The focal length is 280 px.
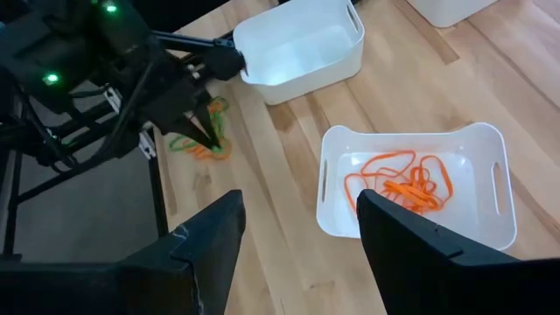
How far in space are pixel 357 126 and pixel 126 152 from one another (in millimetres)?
322

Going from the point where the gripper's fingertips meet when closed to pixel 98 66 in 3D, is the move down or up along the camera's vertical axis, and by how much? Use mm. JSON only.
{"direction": "up", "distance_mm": 107}

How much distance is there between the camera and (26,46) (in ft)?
0.779

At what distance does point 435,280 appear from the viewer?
0.209 feet

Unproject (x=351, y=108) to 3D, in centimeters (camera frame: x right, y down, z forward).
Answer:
(11.8, -7.6, 45.7)

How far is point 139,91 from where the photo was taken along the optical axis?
283 mm

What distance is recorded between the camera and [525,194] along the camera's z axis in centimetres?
34.4

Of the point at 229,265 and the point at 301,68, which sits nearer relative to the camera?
the point at 229,265

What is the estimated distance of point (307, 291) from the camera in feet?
1.246

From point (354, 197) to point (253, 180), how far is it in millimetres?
162

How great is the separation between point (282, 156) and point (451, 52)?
1.013 ft

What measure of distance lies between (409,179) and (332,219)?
118 mm

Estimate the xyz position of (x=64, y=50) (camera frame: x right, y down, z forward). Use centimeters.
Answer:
(-18.9, -9.4, 25.0)

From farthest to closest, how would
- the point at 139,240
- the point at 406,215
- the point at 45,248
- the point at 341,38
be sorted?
the point at 45,248
the point at 139,240
the point at 341,38
the point at 406,215

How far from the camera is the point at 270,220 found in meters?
0.431

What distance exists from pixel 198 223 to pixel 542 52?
533 mm

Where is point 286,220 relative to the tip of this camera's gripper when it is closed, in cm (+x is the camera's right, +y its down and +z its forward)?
(0.2, 7.6, 31.5)

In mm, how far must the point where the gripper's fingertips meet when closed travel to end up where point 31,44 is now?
278

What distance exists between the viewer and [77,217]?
163.4cm

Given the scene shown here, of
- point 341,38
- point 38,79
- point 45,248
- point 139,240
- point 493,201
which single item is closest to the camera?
point 38,79

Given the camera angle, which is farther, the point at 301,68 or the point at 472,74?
the point at 301,68

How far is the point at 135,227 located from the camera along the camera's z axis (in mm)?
1473

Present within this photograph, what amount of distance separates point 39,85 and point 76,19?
0.215 feet

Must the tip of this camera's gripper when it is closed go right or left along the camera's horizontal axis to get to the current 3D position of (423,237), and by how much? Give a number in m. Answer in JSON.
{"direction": "right", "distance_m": 0.025}

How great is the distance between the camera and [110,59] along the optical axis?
0.942 feet

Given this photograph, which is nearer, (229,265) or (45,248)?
(229,265)

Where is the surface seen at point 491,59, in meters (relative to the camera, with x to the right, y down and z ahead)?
(0.314, -0.142, 0.415)
